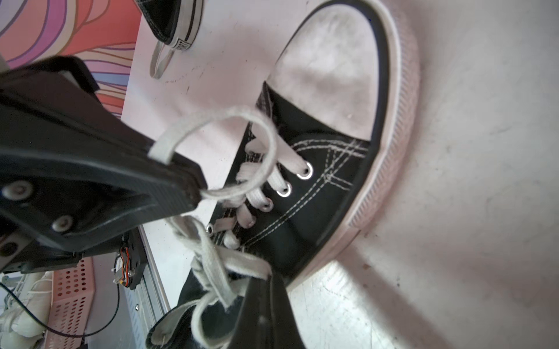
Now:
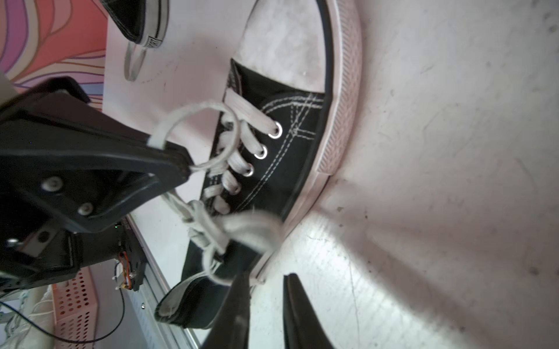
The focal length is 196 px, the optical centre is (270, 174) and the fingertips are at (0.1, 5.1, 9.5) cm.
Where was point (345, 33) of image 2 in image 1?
[405, 78]
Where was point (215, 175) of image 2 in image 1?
[229, 207]
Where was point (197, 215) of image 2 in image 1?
[202, 246]
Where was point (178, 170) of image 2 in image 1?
[185, 195]
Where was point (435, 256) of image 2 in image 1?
out of view
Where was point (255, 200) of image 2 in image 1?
[269, 241]
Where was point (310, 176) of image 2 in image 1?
[339, 230]
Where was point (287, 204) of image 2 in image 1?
[306, 256]
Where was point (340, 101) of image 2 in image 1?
[387, 154]
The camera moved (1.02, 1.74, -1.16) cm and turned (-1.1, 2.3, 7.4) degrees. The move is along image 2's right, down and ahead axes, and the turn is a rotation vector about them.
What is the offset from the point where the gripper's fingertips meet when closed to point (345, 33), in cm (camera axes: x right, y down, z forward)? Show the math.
In image 1: (405, 78)
Lens distortion: small
With the camera's turn undone = (405, 78) rotated by (1.1, -2.3, -7.4) degrees = (382, 60)
Shift in x = 382 - 345 = 37 px
Pixels from centre = 382 - 270 = 112 px
Depth = (focal length * move right - pixels from centre * move ahead) / shift = (196 * 1.02 - 112 * (-1.16)) / 37 = (199.92 - (-129.92)) / 37 = 329.84 / 37 = 8.9 cm
Right of the camera ~ 3.5 cm
Down from the camera ~ -6.0 cm
From the fingertips = (right, down, depth) - fingertips = (3.5, -6.0, 8.9) - (0.1, 5.1, 9.5) = (3.4, -11.1, -0.6) cm
Would the fingertips close on that exact spot? no
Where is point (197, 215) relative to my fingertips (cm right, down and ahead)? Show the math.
In image 1: (202, 246)
Lens distortion: small
With the camera's turn undone = (202, 246) rotated by (1.1, -2.3, -7.4) degrees = (203, 251)
Shift in y = 251 - 215 = 36 px
Pixels from centre = 251 - 174 = 77 px
Depth = (focal length * move down - pixels from centre * move ahead) / shift = (196 * 1.74 - 77 * (-1.16)) / 36 = (341.04 - (-89.32)) / 36 = 430.36 / 36 = 12.0 cm
Right of the camera ~ -4.4 cm
Down from the camera ~ 2.3 cm
From the fingertips = (right, down, depth) - fingertips = (-4.4, 2.3, 12.0) - (0.1, 5.1, 9.5) = (-4.5, -2.8, 2.5) cm
Would the fingertips close on that exact spot? no
